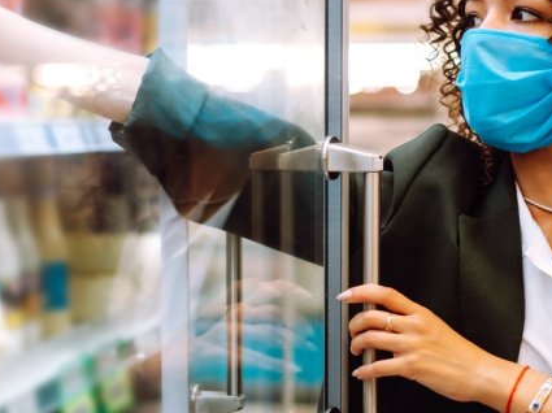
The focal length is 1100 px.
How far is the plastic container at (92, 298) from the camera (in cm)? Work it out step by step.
Endpoints: (92, 274), (92, 322)
Real size ≈ 3.2 cm
Size in the image = 322 - 274 = 48 px
Depth = focal length * real size / size in the image = 1100 * 3.2 / 48 = 73.3 cm
